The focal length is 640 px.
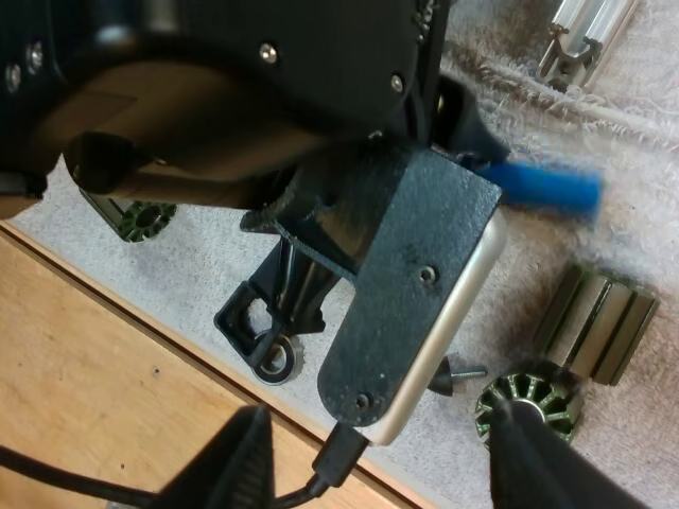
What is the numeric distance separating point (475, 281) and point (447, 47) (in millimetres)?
184

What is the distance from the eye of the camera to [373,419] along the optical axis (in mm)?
192

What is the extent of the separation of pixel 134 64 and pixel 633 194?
0.24 meters

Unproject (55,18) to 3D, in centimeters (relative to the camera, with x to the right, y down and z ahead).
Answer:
(-4.7, -4.0, 10.5)

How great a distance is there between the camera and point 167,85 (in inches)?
4.48

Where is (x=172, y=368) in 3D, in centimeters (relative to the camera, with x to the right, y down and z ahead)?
(-10.8, 6.4, 39.9)

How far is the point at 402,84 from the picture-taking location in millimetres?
145

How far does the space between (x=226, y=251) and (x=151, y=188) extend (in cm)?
20.7

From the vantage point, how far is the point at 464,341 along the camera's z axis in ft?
1.05

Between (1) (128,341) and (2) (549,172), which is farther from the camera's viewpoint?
(1) (128,341)

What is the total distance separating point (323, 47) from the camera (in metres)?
0.12

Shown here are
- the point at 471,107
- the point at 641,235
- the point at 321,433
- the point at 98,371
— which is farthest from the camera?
the point at 98,371

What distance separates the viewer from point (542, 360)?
0.996 ft

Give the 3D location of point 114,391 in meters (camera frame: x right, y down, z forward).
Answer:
(-0.151, 0.082, 0.419)

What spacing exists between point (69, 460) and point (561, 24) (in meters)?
0.40

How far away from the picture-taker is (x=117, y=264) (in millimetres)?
420

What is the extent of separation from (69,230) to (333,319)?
0.21 metres

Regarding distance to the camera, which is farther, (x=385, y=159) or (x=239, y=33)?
(x=385, y=159)

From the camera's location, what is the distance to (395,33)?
0.14 m

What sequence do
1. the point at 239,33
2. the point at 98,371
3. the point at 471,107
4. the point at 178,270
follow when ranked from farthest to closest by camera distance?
the point at 98,371 > the point at 178,270 > the point at 471,107 > the point at 239,33

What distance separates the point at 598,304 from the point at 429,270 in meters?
0.12

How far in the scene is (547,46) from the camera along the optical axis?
302mm

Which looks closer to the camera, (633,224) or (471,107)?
(471,107)
